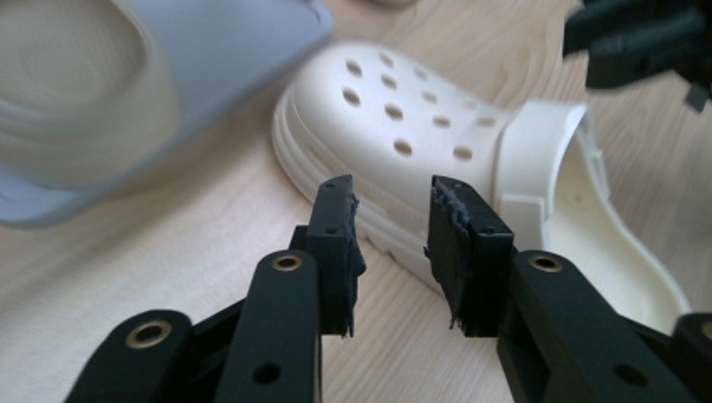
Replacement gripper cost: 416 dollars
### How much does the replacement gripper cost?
416 dollars

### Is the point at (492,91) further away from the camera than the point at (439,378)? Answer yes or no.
yes

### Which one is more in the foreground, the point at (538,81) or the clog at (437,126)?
clog at (437,126)

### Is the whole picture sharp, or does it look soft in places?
Soft and blurry in places

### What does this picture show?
A black two-jawed gripper is held in front of a white clog with holes in its top, resting on a light wood-grain surface.

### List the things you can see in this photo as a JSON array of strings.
["white clog", "black gripper jaws", "blue-grey tray-like object", "beige rounded object", "black object at the upper right", "light wood-grain surface"]

